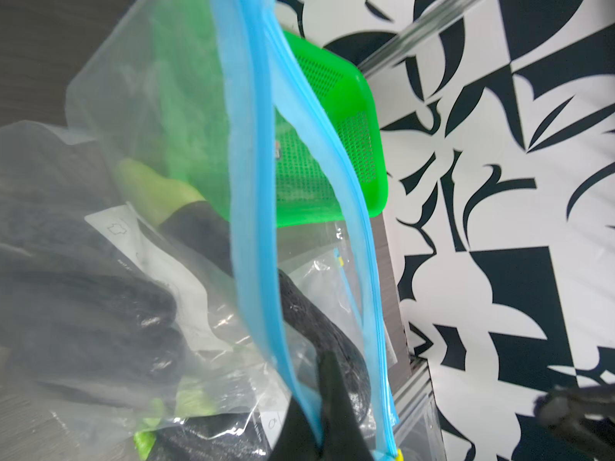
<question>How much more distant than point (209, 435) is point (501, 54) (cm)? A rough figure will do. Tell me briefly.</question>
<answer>Point (501, 54) sits 18cm further back.</answer>
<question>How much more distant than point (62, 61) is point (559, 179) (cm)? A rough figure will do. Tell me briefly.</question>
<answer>Point (559, 179) sits 15cm further back.</answer>
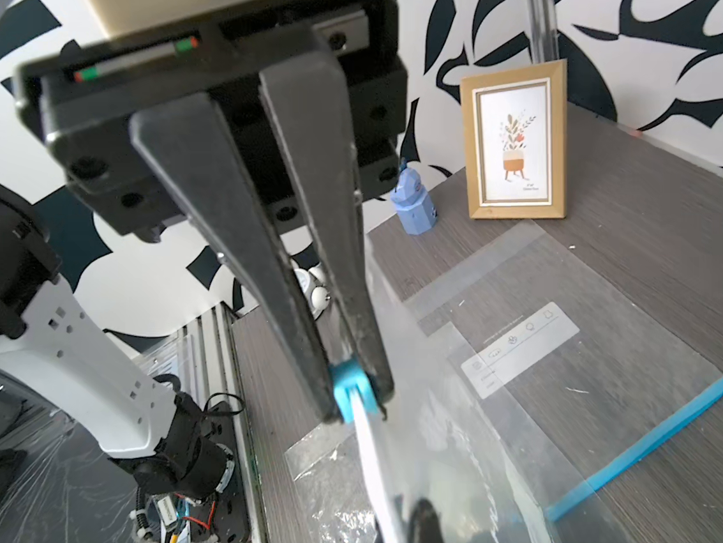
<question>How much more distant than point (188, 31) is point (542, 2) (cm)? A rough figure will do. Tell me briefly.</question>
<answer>Point (542, 2) sits 58cm further back.</answer>
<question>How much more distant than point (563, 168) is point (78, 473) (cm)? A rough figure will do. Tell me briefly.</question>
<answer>Point (78, 473) sits 15cm further back.</answer>
